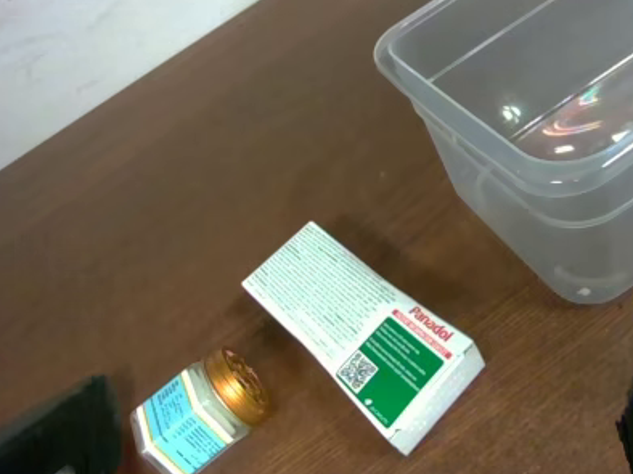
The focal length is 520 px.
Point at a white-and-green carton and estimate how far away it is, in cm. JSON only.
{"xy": [400, 360], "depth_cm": 21.2}
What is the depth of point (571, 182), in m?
0.17
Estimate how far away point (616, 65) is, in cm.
31.7
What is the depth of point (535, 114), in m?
0.31
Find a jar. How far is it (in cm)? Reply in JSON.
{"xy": [208, 407], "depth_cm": 22.3}
